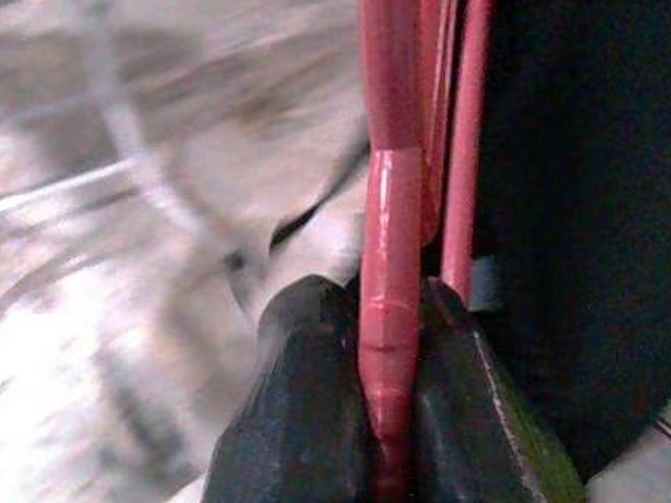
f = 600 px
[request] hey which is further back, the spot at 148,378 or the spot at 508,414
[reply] The spot at 148,378
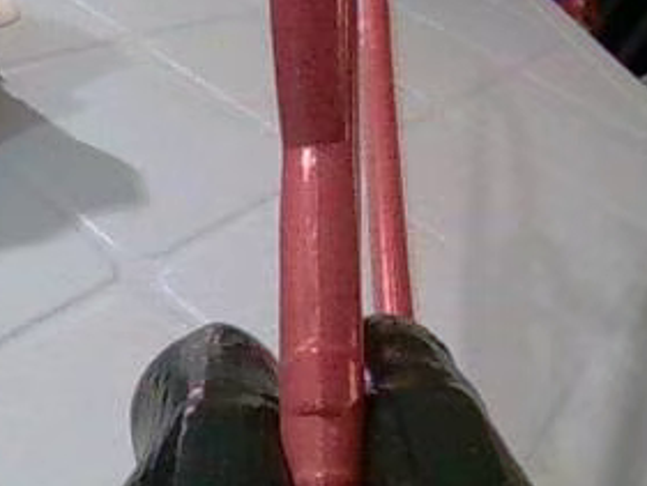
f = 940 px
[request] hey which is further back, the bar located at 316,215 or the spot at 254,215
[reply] The spot at 254,215
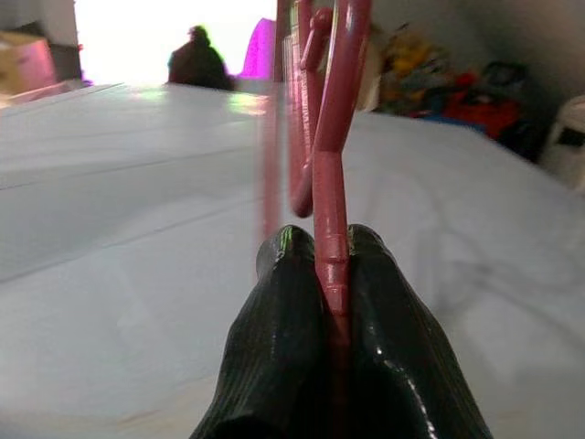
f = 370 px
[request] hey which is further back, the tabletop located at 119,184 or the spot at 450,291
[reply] The tabletop located at 119,184
